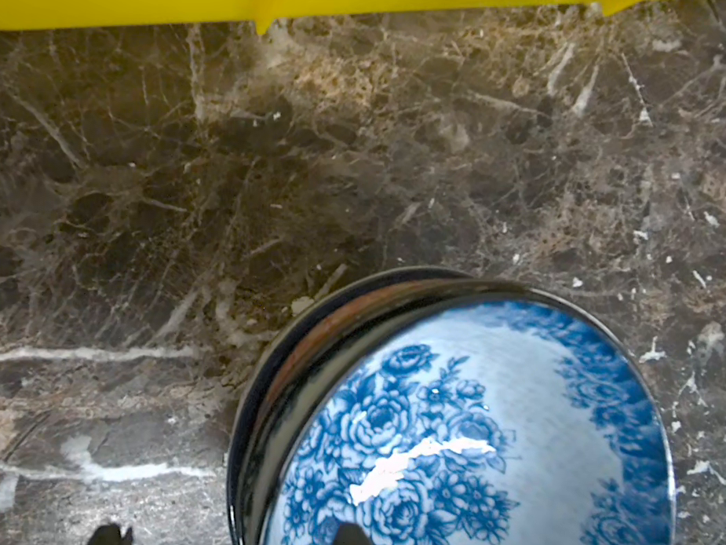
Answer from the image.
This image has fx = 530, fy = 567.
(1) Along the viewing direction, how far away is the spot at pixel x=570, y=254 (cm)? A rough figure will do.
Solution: From the viewpoint of this photo, the spot at pixel x=570, y=254 is 27 cm away.
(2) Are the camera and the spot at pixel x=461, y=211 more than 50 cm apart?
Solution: No
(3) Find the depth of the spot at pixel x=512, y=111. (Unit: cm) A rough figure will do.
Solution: The spot at pixel x=512, y=111 appears at a camera distance of 25 cm.
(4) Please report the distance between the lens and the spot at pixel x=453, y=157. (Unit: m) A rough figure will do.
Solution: The estimated depth of the spot at pixel x=453, y=157 from the camera is 0.24 m.
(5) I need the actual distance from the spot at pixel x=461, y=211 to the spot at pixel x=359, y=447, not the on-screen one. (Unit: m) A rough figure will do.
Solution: The actual distance between the spot at pixel x=461, y=211 and the spot at pixel x=359, y=447 is close to 0.12 m.
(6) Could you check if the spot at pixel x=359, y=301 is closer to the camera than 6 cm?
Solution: No
